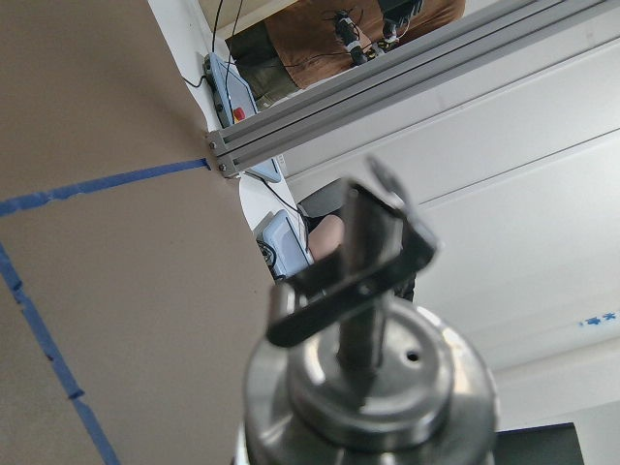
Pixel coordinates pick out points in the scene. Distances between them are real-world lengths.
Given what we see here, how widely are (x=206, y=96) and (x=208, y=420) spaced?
763 mm

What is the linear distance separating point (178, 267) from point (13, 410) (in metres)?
0.217

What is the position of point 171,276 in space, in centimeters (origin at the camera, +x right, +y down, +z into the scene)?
(-13.5, 4.4, 43.4)

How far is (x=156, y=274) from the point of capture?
411mm

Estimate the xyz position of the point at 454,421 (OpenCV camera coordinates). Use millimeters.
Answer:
(53, 70, 164)

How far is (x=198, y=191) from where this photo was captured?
0.549 meters

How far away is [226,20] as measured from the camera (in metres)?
1.177

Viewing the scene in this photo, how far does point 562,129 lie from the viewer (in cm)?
231.6

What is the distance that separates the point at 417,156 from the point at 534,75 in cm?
69.7

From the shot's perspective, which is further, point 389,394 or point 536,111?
point 536,111

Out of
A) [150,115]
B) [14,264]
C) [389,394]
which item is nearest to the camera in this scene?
[389,394]

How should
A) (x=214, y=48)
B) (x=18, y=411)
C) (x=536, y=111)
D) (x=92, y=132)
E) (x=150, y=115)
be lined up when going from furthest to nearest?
1. (x=536, y=111)
2. (x=214, y=48)
3. (x=150, y=115)
4. (x=92, y=132)
5. (x=18, y=411)

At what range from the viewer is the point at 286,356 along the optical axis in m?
0.187

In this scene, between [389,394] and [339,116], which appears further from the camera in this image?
[339,116]

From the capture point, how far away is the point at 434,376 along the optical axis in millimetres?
169

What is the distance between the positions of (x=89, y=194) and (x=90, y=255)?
56 mm

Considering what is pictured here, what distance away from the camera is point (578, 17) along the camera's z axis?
1.694 ft

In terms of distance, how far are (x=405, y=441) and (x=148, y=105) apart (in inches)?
18.59

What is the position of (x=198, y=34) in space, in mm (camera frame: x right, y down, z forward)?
(-274, -477, 1086)

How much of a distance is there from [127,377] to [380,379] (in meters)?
0.237

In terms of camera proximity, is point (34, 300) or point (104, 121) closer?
point (34, 300)

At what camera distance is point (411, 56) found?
54.8 cm

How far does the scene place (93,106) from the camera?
41.4 centimetres
